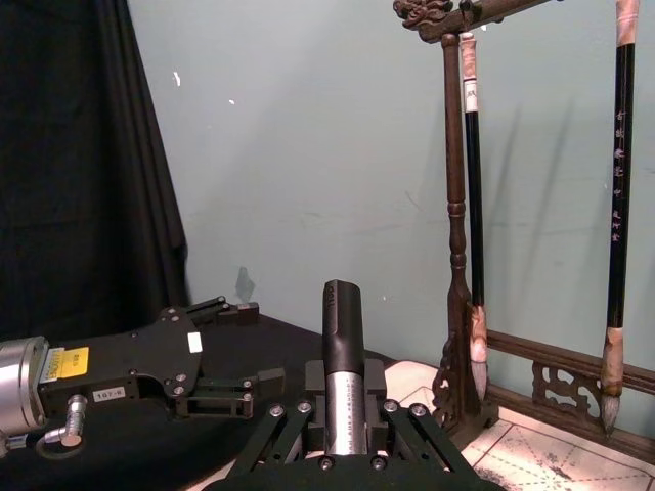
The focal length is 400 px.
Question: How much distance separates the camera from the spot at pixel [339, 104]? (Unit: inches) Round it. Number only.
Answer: 20

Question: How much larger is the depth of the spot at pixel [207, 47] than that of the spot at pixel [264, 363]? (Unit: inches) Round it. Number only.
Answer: 6

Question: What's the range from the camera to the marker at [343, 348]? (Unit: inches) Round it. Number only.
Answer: 6

